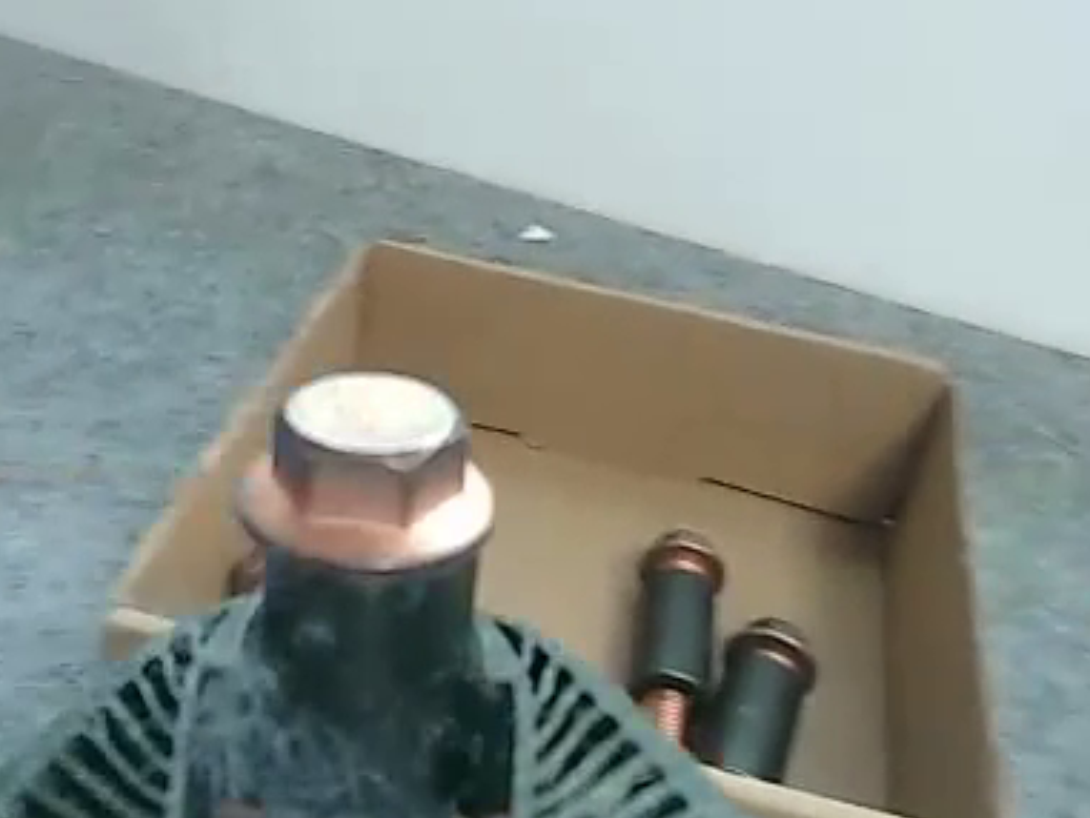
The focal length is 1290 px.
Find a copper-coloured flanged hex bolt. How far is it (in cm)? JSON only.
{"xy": [679, 570], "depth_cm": 29.9}
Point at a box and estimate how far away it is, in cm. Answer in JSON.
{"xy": [636, 416], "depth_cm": 34.6}
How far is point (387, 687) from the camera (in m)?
0.102
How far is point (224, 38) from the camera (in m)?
0.531
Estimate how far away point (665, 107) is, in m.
0.464
